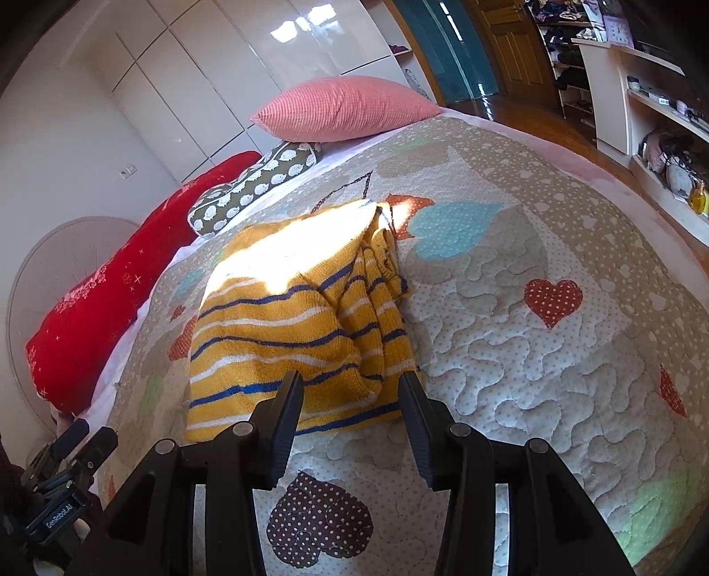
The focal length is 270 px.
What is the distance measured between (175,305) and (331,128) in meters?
0.506

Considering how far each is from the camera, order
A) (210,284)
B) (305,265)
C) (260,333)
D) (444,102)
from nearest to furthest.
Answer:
(260,333), (305,265), (210,284), (444,102)

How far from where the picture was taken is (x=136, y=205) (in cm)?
150.6

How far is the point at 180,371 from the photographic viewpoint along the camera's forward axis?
12.82 inches

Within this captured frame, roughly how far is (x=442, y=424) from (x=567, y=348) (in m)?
0.111

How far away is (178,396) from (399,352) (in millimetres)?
298

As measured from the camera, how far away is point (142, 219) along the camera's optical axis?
5.119 feet

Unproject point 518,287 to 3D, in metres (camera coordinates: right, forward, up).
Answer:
(0.120, 0.166, 0.013)

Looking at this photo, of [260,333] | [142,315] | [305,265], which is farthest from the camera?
[142,315]

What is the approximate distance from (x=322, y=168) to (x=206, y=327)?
49.9cm

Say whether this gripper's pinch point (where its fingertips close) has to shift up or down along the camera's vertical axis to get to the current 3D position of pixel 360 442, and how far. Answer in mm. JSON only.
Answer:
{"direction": "down", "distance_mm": 50}

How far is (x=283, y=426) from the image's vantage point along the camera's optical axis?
3.20 inches

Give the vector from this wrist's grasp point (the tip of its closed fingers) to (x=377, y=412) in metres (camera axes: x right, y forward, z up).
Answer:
(0.015, 0.021, -0.026)

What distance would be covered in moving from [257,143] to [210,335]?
218.6 centimetres

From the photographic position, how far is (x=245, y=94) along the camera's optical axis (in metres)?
1.472

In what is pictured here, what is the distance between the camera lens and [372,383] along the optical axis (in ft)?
0.472

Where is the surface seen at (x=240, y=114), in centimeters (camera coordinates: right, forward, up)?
(-84.3, 160.1, 147.5)

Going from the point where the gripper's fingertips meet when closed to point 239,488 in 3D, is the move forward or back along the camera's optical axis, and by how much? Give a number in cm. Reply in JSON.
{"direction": "back", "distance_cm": 7.9}

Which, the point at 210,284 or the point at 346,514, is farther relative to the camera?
the point at 210,284

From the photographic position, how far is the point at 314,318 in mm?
171

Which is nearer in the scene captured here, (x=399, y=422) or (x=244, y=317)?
(x=399, y=422)

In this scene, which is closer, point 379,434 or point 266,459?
point 266,459

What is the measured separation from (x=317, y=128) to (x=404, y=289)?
45.8cm

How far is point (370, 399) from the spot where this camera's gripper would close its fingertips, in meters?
0.020

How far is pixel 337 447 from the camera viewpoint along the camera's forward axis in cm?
16.2

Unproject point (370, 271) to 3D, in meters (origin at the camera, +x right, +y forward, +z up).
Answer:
(0.015, 0.196, 0.025)

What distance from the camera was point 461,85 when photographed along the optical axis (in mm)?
1982
